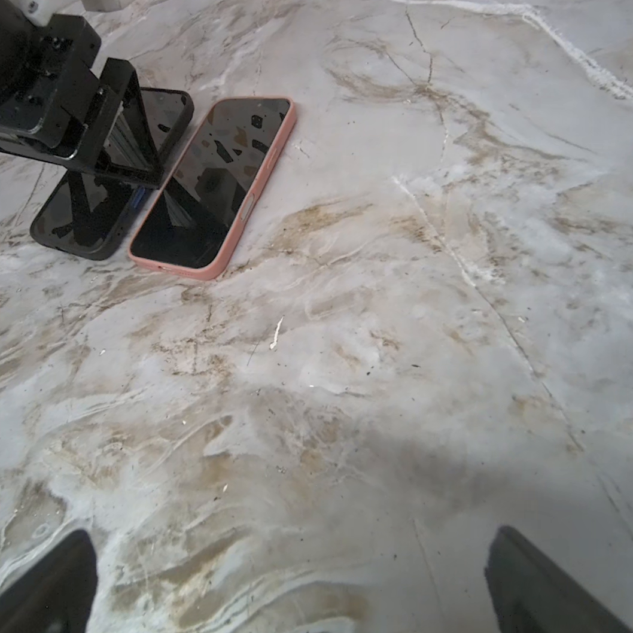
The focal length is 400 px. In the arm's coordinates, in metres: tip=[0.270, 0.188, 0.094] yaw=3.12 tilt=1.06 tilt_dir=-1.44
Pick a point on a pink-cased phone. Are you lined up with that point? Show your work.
Pink-cased phone: at (212, 271)
Going straight down, the gripper lands at: (345, 567)
Error right in the picture ≈ -0.067 m
Error up in the picture ≈ 0.147 m
Picture right, in the arm's axes = (cos(yaw), sin(yaw)) = (cos(3.12), sin(3.12)) = (-1.000, 0.022)
Picture up, in the arm's axes = (-sin(yaw), cos(yaw)) = (-0.022, -1.000)
Move = error right · picture right + error up · picture up = -0.067 · (-1.000, 0.022) + 0.147 · (-0.022, -1.000) = (0.064, -0.148) m
Target = tip + move = (0.270, 0.188) + (0.064, -0.148) = (0.334, 0.040) m
Distance to move = √(0.064² + (-0.148)²) = 0.161 m
Lined up (within 0.02 m)? 0.161 ≥ 0.02, so no
